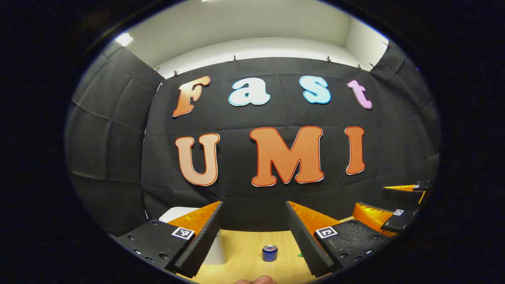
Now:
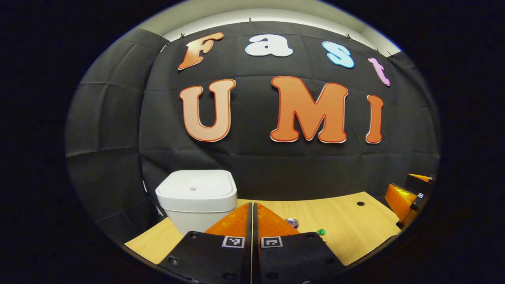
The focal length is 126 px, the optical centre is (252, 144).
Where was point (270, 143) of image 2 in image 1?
[252, 188]
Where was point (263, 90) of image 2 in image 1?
[244, 141]
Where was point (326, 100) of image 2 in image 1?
[300, 145]
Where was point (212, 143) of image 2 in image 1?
[204, 187]
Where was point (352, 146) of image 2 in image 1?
[332, 181]
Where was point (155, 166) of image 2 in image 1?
[156, 200]
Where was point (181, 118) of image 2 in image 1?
[177, 164]
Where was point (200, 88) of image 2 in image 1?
[192, 139]
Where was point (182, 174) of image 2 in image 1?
[180, 210]
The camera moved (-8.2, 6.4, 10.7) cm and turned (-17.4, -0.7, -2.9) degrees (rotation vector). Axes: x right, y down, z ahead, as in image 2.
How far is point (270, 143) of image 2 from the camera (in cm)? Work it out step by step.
Match in image 1: (252, 188)
Lens distortion: too large to triangulate
Depth ≈ 56.6 cm
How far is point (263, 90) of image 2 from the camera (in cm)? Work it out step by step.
Match in image 1: (244, 141)
Lens distortion: too large to triangulate
Depth ≈ 52.5 cm
